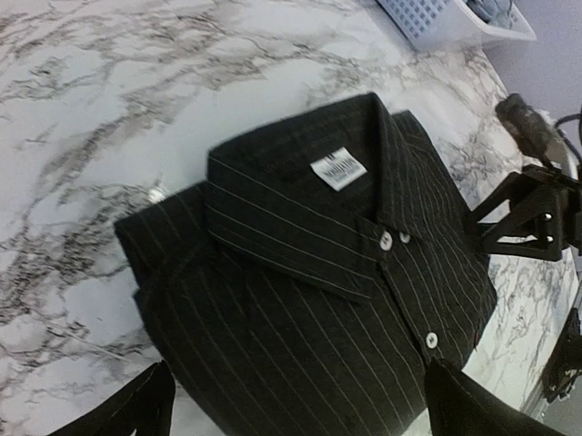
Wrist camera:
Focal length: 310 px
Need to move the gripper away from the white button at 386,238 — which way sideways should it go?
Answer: left
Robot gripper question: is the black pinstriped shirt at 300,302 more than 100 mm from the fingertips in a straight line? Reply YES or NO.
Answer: NO
